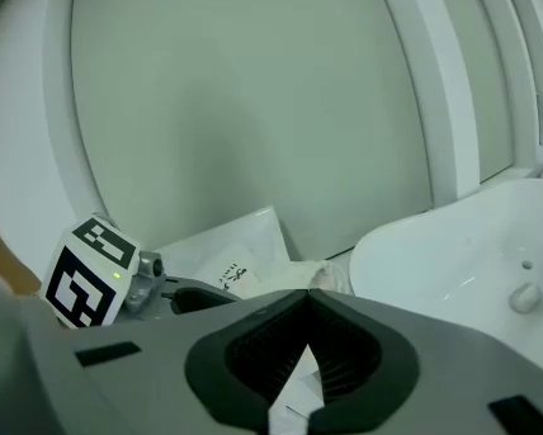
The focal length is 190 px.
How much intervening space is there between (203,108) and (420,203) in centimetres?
112.3

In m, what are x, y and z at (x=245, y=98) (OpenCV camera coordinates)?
(-0.115, -0.449, 0.658)

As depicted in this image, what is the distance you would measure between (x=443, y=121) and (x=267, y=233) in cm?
88.6

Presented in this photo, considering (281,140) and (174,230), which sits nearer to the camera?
(281,140)

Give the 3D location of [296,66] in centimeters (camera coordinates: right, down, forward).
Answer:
(7.3, -59.1, 61.6)

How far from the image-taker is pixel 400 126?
68.9 centimetres

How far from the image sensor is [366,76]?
620 millimetres

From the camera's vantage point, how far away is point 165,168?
2.424 feet

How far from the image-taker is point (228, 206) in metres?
0.794

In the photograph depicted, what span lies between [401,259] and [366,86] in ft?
2.408

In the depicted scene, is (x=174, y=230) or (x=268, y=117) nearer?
(x=268, y=117)

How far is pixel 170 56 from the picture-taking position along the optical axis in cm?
59.4

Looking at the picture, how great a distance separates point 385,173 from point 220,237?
0.752 metres

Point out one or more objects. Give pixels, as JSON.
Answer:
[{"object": "oval white tub", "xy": [505, 241]}, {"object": "bag", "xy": [230, 251]}]

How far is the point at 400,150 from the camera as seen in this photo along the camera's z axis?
0.727 metres

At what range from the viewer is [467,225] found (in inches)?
24.60

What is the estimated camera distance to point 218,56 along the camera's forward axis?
60.1 centimetres
